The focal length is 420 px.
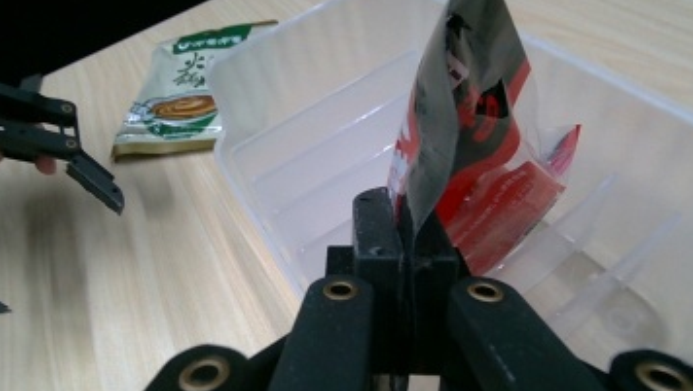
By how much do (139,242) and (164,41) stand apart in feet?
0.773

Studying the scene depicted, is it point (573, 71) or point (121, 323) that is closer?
point (573, 71)

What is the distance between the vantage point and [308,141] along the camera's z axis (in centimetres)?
23.6

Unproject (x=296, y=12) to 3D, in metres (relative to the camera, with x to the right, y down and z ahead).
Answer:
(-0.051, -0.188, 0.431)

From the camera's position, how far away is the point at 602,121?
0.561 feet

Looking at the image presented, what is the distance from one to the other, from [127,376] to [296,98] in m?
0.183

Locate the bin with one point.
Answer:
(304, 152)

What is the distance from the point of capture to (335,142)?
216 mm

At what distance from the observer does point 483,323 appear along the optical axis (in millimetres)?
62

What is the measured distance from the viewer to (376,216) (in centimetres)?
9.2

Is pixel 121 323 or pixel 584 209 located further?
pixel 121 323

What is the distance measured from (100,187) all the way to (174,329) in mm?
94

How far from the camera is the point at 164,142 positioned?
1.059ft

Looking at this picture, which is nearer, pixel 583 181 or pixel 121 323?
pixel 583 181

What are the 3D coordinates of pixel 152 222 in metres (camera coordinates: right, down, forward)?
(-0.132, 0.019, 0.289)

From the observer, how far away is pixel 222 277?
251mm

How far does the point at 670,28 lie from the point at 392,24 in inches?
8.67

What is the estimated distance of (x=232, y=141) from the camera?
0.252 meters
